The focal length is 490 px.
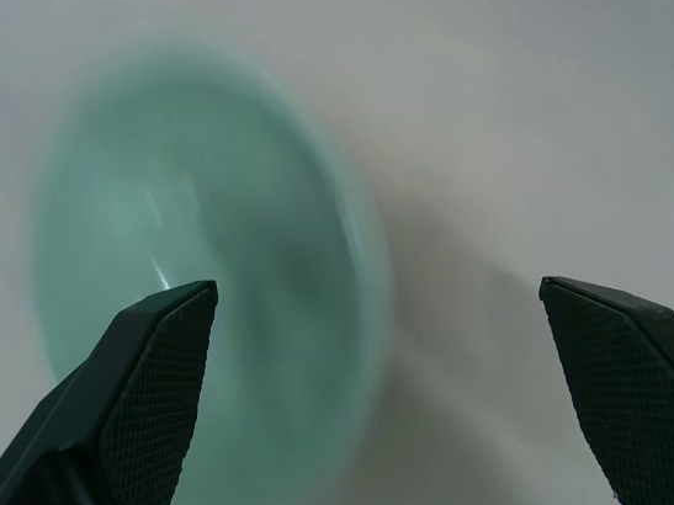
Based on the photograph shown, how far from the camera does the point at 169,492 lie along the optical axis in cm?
7.4

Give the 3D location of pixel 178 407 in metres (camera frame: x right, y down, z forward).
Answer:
(-0.026, 0.025, 0.079)

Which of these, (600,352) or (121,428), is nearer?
(121,428)

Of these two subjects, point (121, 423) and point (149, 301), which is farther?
point (149, 301)

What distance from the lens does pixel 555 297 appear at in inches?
3.88

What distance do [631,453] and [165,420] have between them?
0.07 metres

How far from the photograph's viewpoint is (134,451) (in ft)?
0.21

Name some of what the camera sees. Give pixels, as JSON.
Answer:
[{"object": "bowl", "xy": [274, 276]}]

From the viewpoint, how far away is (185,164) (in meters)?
0.17

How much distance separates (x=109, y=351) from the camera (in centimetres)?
6.8

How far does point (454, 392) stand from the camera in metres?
0.14

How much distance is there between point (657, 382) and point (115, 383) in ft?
0.24

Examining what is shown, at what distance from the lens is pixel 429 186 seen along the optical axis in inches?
5.74

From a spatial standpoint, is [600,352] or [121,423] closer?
[121,423]

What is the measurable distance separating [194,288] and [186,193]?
0.09m

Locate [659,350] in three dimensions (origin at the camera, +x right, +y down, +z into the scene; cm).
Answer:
(4.6, 1.4, 6.9)

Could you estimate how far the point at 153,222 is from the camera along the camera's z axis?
0.19 meters

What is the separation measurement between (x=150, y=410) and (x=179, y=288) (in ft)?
0.11
